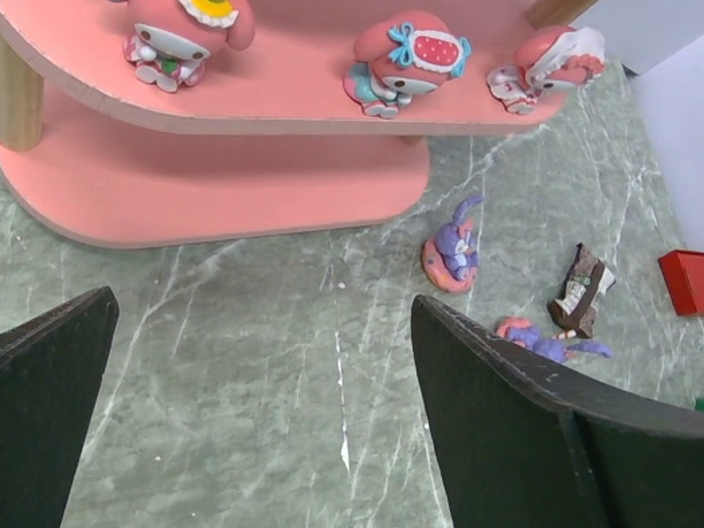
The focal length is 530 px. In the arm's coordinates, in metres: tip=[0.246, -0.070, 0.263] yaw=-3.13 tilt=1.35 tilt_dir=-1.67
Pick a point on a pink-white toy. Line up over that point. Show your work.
Pink-white toy: pixel (190, 11)
Going straight down, the gripper lands at: (113, 407)
Gap right in the picture ≈ -0.029 m (as if seen from straight overhead; perspective puts the point's pixel right of the landing spot)
Gap up in the picture ≈ 0.106 m
Picture right, in the arm's axes = (cos(yaw), sin(yaw)) = (cos(-3.13), sin(-3.13)) = (-1.000, -0.012)
Picture up, in the arm's axes = (-sin(yaw), cos(yaw)) = (0.012, -1.000)
Move = gap right × picture right + gap up × picture up = -0.029 × (-1.000, -0.012) + 0.106 × (0.012, -1.000) = (0.030, -0.106) m
New position = tip + move = (0.246, -0.070) + (0.030, -0.106) = (0.276, -0.176) m
Distance to move = √(0.030² + (-0.106)²) = 0.110 m
Lined up before moving (within 0.02 m)? 0.110 ≥ 0.02, so no
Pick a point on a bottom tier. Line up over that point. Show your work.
Bottom tier: pixel (112, 183)
Going straight down, the gripper lands at: (113, 407)
Gap right in the picture ≈ -0.028 m
Gap up in the picture ≈ 0.152 m
Picture right, in the arm's axes = (cos(yaw), sin(yaw)) = (cos(-3.13), sin(-3.13)) = (-1.000, -0.012)
Picture up, in the arm's axes = (-sin(yaw), cos(yaw)) = (0.012, -1.000)
Move = gap right × picture right + gap up × picture up = -0.028 × (-1.000, -0.012) + 0.152 × (0.012, -1.000) = (0.030, -0.152) m
New position = tip + move = (0.246, -0.070) + (0.030, -0.152) = (0.276, -0.222) m
Distance to move = √(0.030² + (-0.152)²) = 0.155 m
Lined up before moving (within 0.02 m)? 0.155 ≥ 0.02, so no
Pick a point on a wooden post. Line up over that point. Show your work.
Wooden post: pixel (550, 8)
Going straight down, the gripper lands at: (113, 407)
Gap right in the picture ≈ 0.235 m
Gap up in the picture ≈ 0.270 m
Picture right, in the arm's axes = (cos(yaw), sin(yaw)) = (cos(-3.13), sin(-3.13)) = (-1.000, -0.012)
Picture up, in the arm's axes = (-sin(yaw), cos(yaw)) = (0.012, -1.000)
Move = gap right × picture right + gap up × picture up = 0.235 × (-1.000, -0.012) + 0.270 × (0.012, -1.000) = (-0.232, -0.273) m
New position = tip + move = (0.246, -0.070) + (-0.232, -0.273) = (0.014, -0.343) m
Distance to move = √((-0.232)² + (-0.273)²) = 0.358 m
Lined up before moving (within 0.02 m)? 0.358 ≥ 0.02, so no
